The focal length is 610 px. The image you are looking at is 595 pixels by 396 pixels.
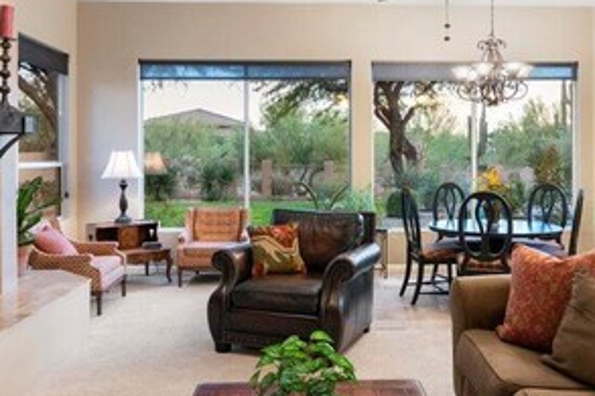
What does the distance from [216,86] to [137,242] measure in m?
1.91

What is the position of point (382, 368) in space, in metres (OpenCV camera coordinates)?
(0.52, 1.03, 3.80)

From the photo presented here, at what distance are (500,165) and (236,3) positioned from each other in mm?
3466

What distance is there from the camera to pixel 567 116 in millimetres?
6837

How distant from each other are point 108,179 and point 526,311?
16.5ft

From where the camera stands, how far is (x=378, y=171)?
6.88 m

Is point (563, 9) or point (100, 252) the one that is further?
point (563, 9)

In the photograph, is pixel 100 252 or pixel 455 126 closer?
pixel 100 252

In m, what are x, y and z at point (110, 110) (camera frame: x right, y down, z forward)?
(-2.02, -0.96, 6.70)

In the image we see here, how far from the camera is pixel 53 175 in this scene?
6.29 metres

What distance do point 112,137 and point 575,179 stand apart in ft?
17.0

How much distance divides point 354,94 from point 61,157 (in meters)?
3.16

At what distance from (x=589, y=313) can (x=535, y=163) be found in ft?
15.8

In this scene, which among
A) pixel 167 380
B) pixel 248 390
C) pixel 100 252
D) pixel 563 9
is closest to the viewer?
pixel 248 390

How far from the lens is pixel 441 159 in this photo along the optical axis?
6922 mm

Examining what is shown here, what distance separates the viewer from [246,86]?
6.82 m

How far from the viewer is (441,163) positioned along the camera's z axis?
22.7ft

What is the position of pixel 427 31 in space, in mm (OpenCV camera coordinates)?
(1437, -1845, 6616)

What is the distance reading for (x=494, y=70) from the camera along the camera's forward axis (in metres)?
5.35

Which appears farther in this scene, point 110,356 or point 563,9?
point 563,9

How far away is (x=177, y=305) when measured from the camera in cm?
540

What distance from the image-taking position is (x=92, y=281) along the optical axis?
16.4 ft

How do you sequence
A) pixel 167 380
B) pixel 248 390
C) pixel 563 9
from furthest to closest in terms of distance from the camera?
pixel 563 9, pixel 167 380, pixel 248 390
